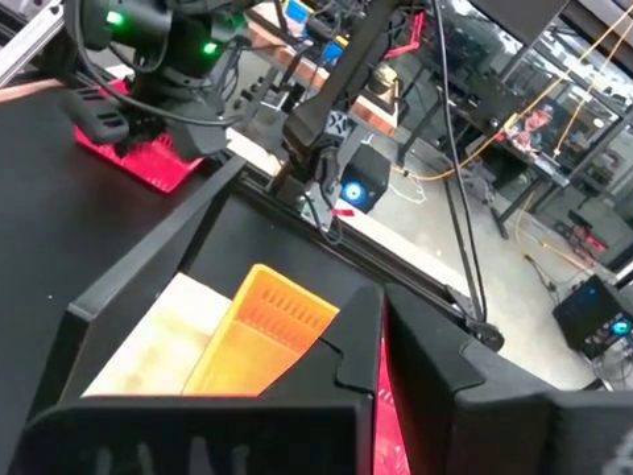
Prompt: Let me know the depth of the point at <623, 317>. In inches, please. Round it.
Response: 122 inches

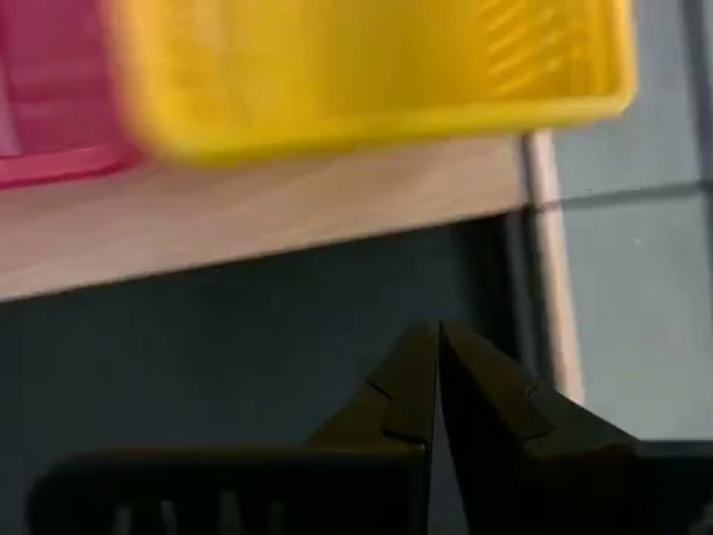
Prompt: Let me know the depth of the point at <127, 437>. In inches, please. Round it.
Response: 8 inches

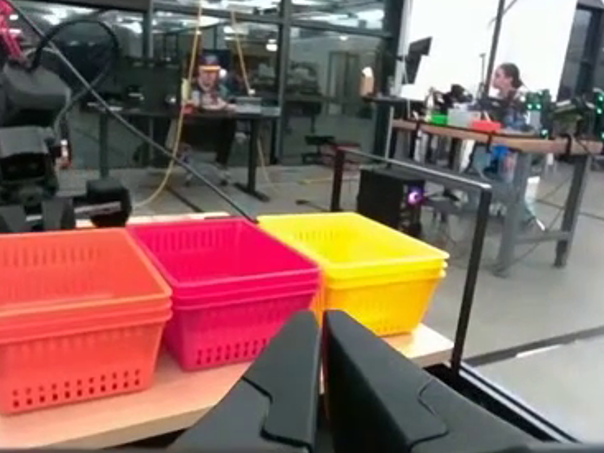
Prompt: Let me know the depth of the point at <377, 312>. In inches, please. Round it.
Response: 16 inches

